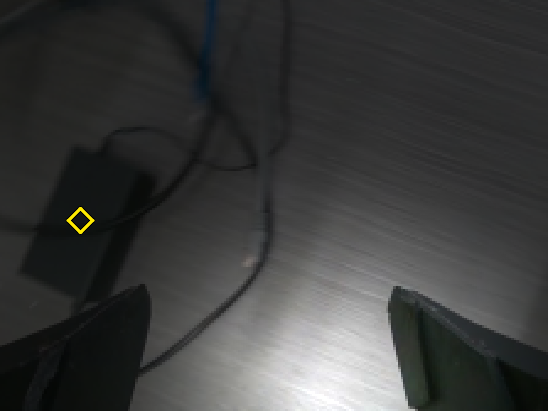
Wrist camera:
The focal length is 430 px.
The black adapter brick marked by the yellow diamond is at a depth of 308 mm.
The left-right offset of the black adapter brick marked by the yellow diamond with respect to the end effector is 141 mm to the left.
